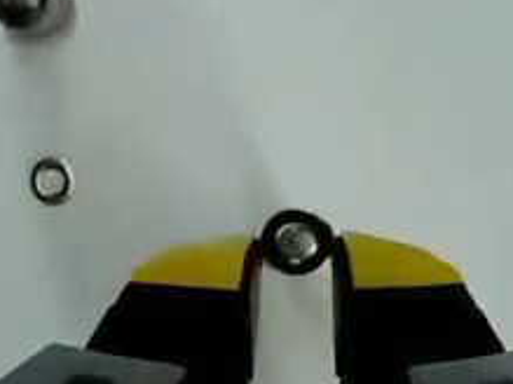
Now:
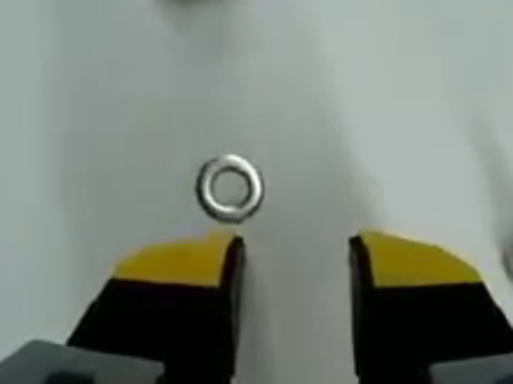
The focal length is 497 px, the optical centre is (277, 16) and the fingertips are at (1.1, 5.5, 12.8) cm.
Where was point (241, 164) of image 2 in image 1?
[61, 164]
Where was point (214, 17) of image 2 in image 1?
[48, 55]
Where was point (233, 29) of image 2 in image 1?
[62, 65]
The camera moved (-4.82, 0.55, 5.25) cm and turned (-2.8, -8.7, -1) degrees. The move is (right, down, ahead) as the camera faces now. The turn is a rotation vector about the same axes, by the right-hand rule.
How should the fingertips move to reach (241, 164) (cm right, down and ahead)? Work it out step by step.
Same point in image 1: (61, 164)
Lens distortion: too large to triangulate
Estimated depth ≈ 13.9 cm
Right of the camera ≈ -1.1 cm
Down from the camera ≈ 4.3 cm
Offset = (right, down, depth) - fingertips = (-1.1, 4.3, 13.9) - (1.1, 5.5, 12.8) = (-2.2, -1.2, 1.1) cm
Would closing now pinch that exact spot? maybe
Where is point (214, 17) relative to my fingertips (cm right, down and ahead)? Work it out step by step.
Same point in image 1: (48, 55)
Lens distortion: too large to triangulate
Estimated depth ≈ 15.8 cm
Right of the camera = (x - centre x) · depth / focal length = (214 - 277) · 15.8 / 497 = -2.0 cm
Down from the camera = (y - centre y) · depth / focal length = (17 - 16) · 15.8 / 497 = 0.0 cm
Offset = (right, down, depth) - fingertips = (-2.0, 0.0, 15.8) - (1.1, 5.5, 12.8) = (-3.1, -5.5, 3.0) cm
Would closing now pinch that exact spot? no
